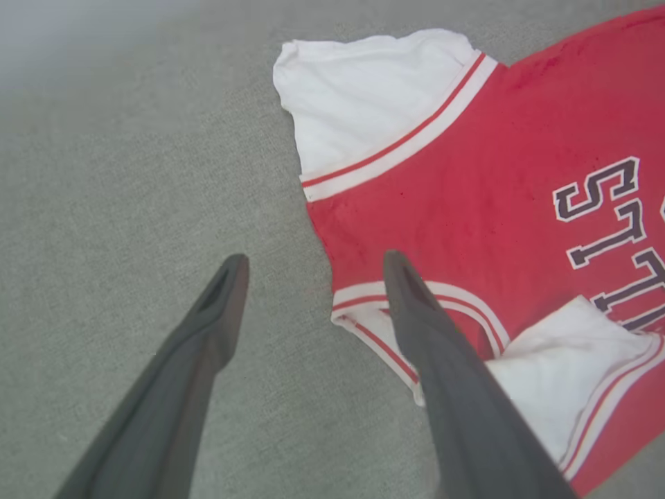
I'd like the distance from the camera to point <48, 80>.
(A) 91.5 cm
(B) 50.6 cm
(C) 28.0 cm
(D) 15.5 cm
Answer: (C)
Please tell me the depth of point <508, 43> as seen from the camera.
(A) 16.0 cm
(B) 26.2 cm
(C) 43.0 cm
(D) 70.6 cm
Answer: (B)
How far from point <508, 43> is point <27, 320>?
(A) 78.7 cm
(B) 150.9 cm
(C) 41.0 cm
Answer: (C)
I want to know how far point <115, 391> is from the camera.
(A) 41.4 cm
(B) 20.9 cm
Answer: (B)
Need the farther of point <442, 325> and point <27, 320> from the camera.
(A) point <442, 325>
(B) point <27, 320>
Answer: (B)
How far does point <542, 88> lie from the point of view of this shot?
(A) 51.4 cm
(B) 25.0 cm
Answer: (B)
